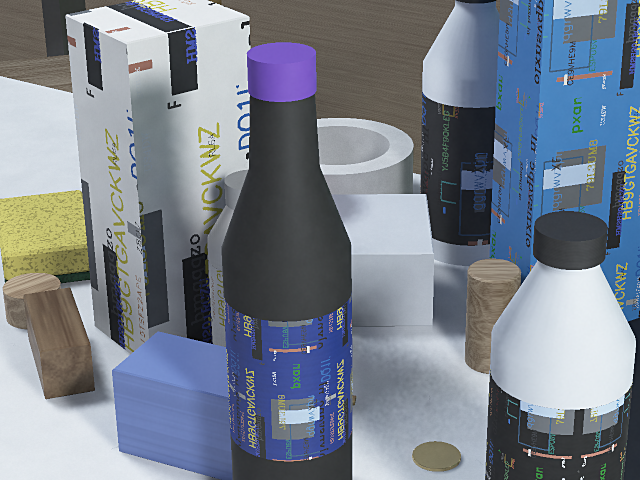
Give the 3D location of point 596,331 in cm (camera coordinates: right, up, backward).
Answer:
(11.4, -3.8, -58.0)

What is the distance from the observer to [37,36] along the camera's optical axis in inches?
156.44

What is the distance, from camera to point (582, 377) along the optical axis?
579mm

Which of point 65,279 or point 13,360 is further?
point 65,279

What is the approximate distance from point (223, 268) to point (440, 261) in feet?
1.06

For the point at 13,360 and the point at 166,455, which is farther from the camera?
the point at 13,360

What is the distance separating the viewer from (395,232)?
0.87m

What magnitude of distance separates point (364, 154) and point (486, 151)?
0.16 m

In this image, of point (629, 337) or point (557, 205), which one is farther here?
point (557, 205)

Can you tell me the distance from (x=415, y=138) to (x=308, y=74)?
2.63 meters

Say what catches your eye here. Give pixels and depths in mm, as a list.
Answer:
- sponge (44, 236): 928 mm
- bottle (561, 363): 578 mm

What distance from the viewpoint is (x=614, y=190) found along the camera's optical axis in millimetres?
791

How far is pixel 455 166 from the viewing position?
0.91 meters

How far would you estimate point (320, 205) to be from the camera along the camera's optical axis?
0.63 m

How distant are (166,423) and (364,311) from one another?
181mm

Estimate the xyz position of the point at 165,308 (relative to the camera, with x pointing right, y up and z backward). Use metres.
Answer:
(-0.089, -0.039, -0.810)

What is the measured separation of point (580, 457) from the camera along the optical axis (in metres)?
0.60

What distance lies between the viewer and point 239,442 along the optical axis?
0.68 metres
